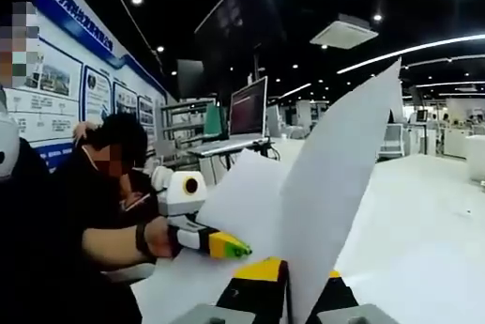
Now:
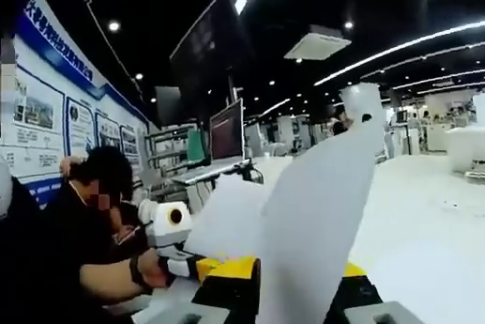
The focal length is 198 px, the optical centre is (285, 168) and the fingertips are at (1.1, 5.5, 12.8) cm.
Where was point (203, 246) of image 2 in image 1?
[215, 219]
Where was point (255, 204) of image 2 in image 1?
[273, 181]
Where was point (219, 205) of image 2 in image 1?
[236, 179]
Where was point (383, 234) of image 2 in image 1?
[392, 230]
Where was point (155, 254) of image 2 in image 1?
[164, 222]
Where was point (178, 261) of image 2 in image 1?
[189, 232]
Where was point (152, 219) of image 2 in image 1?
[165, 186]
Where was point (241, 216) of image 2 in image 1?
[259, 192]
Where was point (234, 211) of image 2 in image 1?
[251, 187]
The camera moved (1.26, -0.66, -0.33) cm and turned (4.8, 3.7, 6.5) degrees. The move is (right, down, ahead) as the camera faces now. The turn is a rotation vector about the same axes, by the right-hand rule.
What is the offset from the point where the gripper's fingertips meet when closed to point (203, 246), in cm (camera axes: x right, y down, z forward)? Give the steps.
Same point in image 1: (215, 219)
Lens distortion: too large to triangulate
Depth ≈ 25.1 cm
Right of the camera ≈ -11.9 cm
Down from the camera ≈ 11.2 cm
From the fingertips = (right, down, depth) − fingertips = (-11.9, 11.2, 25.1) − (1.1, 5.5, 12.8) = (-13.0, 5.7, 12.3) cm
Is that point where the fingertips would close? no
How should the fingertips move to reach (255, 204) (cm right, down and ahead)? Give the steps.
Same point in image 1: (273, 181)
Lens distortion: small
Without the rotation = (273, 181) rotated by (-4.8, -3.7, -6.5) degrees = (262, 200)
Disparity in x = 262 − 255 = 7 px, too small to triangulate
Depth ≈ 25.7 cm
Right of the camera = (x − centre x) × depth ÷ focal length = (255 − 285) × 25.7 ÷ 198 = -3.9 cm
Down from the camera = (y − centre y) × depth ÷ focal length = (204 − 168) × 25.7 ÷ 198 = 4.7 cm
From the fingertips = (right, down, depth) − fingertips = (-3.9, 4.7, 25.7) − (1.1, 5.5, 12.8) = (-5.0, -0.8, 12.9) cm
Is that point where the fingertips would close? no
